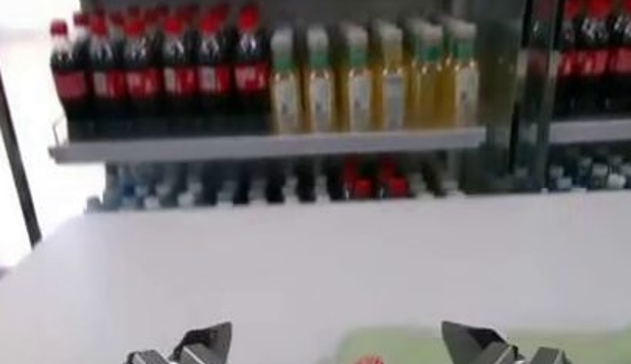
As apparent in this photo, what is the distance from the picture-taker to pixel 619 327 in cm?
33.0

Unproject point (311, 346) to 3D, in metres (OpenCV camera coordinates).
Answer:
(-0.002, 0.105, 0.322)

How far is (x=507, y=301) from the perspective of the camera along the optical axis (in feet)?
1.192

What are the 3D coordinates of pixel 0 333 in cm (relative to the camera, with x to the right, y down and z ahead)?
(-21.6, 10.4, 34.2)

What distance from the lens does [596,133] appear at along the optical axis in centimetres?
105.5

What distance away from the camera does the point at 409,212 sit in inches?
20.02

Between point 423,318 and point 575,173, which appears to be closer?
point 423,318

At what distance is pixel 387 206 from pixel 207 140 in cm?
59.6

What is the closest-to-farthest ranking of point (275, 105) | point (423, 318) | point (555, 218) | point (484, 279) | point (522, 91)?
point (423, 318)
point (484, 279)
point (555, 218)
point (522, 91)
point (275, 105)

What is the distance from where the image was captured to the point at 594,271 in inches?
15.63

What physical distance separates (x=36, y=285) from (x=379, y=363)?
0.291 metres

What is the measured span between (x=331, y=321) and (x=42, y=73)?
158.5 cm

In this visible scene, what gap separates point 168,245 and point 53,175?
1447 mm

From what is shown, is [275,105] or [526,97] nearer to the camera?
[526,97]

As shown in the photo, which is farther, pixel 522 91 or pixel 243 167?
pixel 243 167

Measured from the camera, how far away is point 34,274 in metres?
0.416

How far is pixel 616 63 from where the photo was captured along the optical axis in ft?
3.412

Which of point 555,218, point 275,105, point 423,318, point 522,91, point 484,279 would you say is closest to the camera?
point 423,318

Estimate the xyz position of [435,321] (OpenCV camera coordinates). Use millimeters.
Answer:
(82, 95, 344)

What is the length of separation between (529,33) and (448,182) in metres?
0.383

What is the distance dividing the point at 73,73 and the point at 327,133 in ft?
1.688

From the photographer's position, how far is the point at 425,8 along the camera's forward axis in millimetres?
1307

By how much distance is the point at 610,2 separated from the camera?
101.9 centimetres
